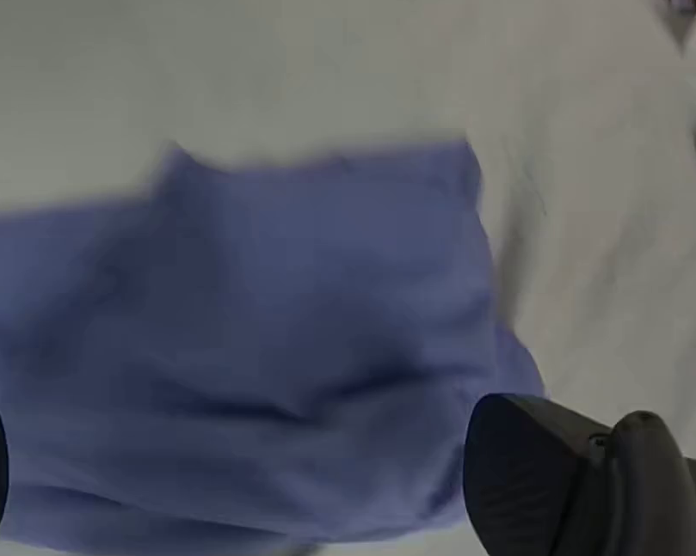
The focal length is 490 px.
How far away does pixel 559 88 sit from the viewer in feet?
0.903

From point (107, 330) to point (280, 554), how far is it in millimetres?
122

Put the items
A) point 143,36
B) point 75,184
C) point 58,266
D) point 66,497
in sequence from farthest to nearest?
point 143,36 → point 75,184 → point 58,266 → point 66,497

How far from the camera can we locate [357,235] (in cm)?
22.8

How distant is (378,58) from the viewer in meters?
0.275

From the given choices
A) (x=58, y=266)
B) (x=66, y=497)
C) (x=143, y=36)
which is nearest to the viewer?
(x=66, y=497)

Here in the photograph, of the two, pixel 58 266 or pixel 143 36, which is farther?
pixel 143 36

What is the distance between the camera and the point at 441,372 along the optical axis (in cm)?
20.7

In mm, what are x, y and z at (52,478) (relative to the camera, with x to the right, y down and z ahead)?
(-120, 94, 176)

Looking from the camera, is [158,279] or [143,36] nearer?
[158,279]

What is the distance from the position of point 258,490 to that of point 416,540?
6.8 centimetres

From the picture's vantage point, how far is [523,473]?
89 mm

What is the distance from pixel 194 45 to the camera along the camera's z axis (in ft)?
0.895

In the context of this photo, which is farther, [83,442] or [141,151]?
[141,151]

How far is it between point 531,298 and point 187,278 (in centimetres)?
16.0

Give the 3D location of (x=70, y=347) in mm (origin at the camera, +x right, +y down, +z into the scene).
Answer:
(-123, 36, 197)

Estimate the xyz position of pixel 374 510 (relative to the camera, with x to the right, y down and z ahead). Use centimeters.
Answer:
(1.4, 9.0, 17.9)

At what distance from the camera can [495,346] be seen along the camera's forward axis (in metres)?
0.214

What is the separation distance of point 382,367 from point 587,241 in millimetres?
125

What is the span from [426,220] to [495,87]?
10.6cm

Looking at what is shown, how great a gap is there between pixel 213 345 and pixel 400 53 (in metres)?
0.202

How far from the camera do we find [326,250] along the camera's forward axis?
0.225 m

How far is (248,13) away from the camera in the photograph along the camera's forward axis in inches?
11.24
